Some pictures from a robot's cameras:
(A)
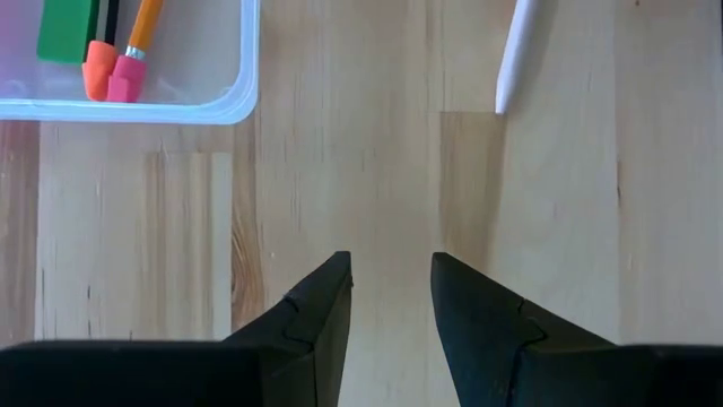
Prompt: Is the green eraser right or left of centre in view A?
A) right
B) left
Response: B) left

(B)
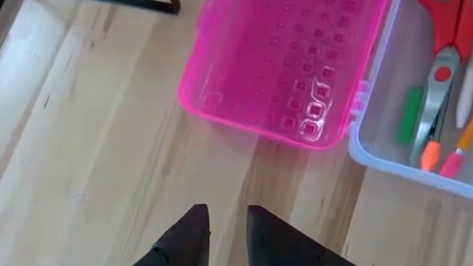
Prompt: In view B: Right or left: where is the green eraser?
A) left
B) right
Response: B) right

